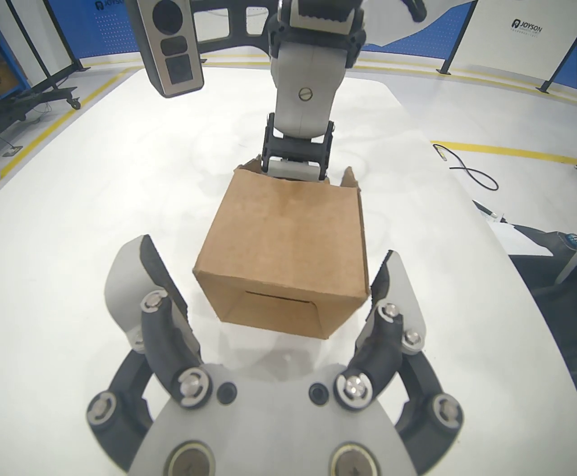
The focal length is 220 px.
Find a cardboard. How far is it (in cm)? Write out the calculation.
Position in the image: (281, 262)
Edge pixels: (205, 238), (365, 256)
Size in the image = sqrt((365 - 205)^2 + (256 - 238)^2) = 161 px
Actual size: about 7.7 cm
Distance = focal length * actual size / size in the image = 220 * 7.7 / 161 = 10.5 cm
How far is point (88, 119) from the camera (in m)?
0.342
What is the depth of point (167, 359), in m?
0.063
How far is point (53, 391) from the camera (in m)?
0.129
